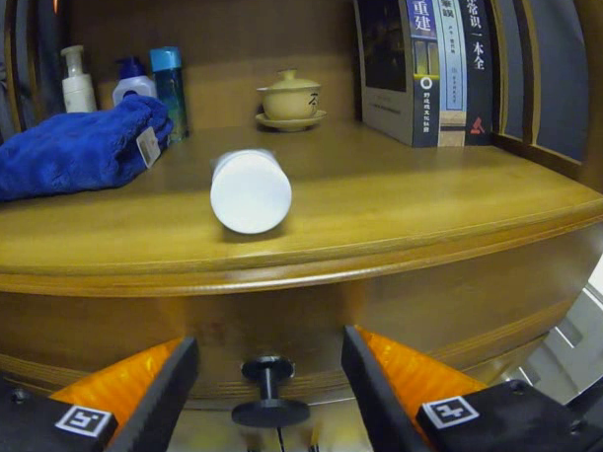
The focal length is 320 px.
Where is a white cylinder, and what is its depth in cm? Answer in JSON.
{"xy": [250, 194], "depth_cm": 14.4}
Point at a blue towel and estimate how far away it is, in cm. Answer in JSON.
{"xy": [74, 155], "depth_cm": 22.7}
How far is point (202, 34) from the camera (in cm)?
39.3
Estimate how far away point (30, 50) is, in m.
0.28
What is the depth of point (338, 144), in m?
0.31
